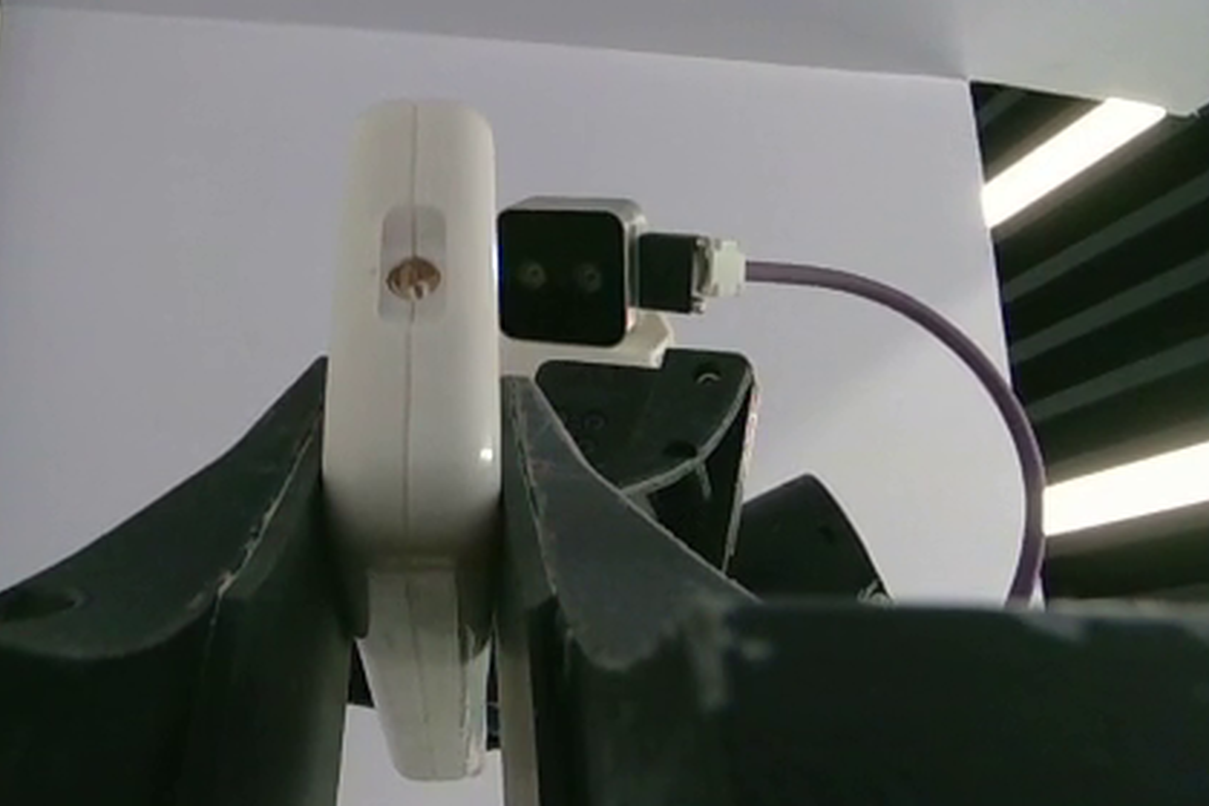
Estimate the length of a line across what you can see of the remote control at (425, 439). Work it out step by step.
Actual span ≈ 1.7 cm
Endpoints: (323, 438), (499, 441)
Span in the image = sqrt((499 - 323)^2 + (441 - 438)^2) = 176 px
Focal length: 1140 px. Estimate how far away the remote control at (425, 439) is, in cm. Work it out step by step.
Depth = focal length * actual span / span in the image = 1140 * 1.7 / 176 = 11.0 cm
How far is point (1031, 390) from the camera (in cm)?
236.3
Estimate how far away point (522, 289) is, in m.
0.342
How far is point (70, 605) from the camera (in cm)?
7.1
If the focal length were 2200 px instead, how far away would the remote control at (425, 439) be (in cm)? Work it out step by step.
Depth = focal length * actual span / span in the image = 2200 * 1.7 / 176 = 21.2 cm
